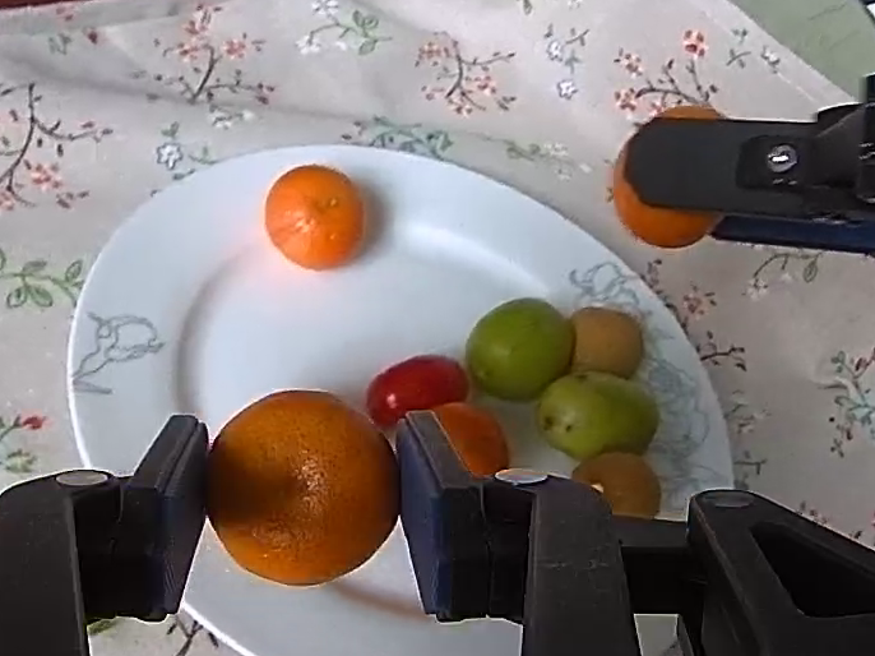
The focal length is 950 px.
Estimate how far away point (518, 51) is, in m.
0.43
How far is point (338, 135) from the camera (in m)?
0.36
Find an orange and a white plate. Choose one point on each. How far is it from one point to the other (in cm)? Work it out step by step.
Orange: at (304, 481), depth ≈ 14.1 cm
White plate: at (190, 319), depth ≈ 27.7 cm
Offset across the image ≈ 3.5 cm
Depth offset = 27.7 - 14.1 = 13.6 cm
Straight-line distance = √(offset across the image² + depth offset²) = √(3.5² + 13.6²) = 14.0 cm
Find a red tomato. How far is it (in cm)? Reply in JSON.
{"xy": [424, 383], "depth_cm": 26.2}
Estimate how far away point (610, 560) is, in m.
0.09
